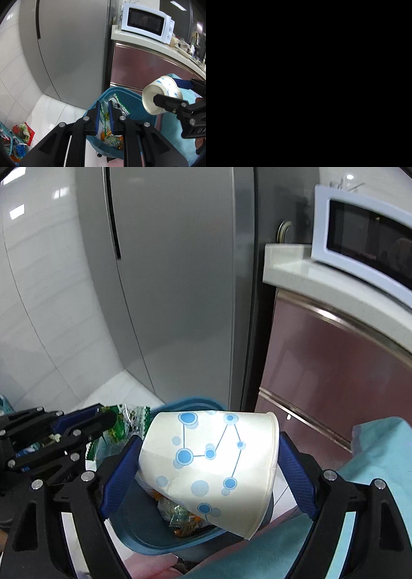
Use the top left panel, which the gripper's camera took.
Input: Quick one: depth of the counter @ 148,39?
Output: about 385 mm
Input: Which one's further back, the blue trash bin @ 136,110 or the white microwave @ 148,22?
Output: the white microwave
Input: What's the camera depth reading for the grey fridge @ 72,51?
Output: about 410 mm
